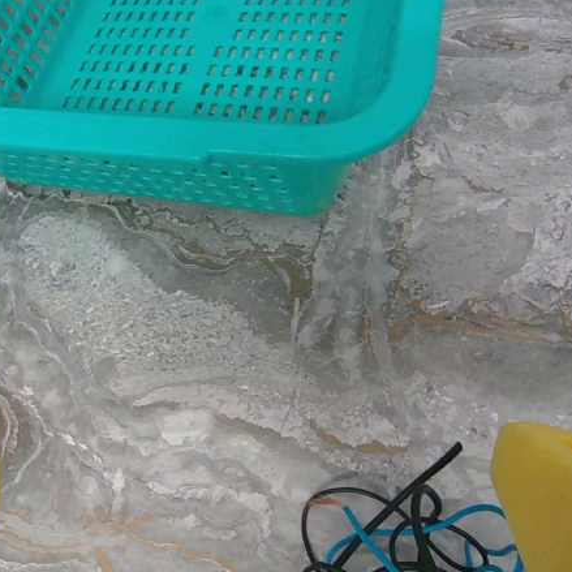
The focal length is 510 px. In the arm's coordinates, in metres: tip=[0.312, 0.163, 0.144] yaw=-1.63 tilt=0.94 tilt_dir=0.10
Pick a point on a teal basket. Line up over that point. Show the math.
Teal basket: at (213, 76)
Spot straight below the gripper: (312, 490)
Offset right in the image ≈ -0.040 m
Offset up in the image ≈ 0.228 m
Image right, in the arm's axes = (cos(yaw), sin(yaw)) = (cos(-1.63), sin(-1.63)) = (-0.059, -0.998)
Image up, in the arm's axes = (-sin(yaw), cos(yaw)) = (0.998, -0.059)
Move = offset right · image right + offset up · image up = -0.040 · (-0.059, -0.998) + 0.228 · (0.998, -0.059) = (0.230, 0.026) m
Target = tip + move = (0.312, 0.163) + (0.230, 0.026) = (0.542, 0.189) m
Distance to move = √(0.230² + 0.026²) = 0.231 m
Lined up before the move (within 0.02 m)? 0.231 ≥ 0.02, so no
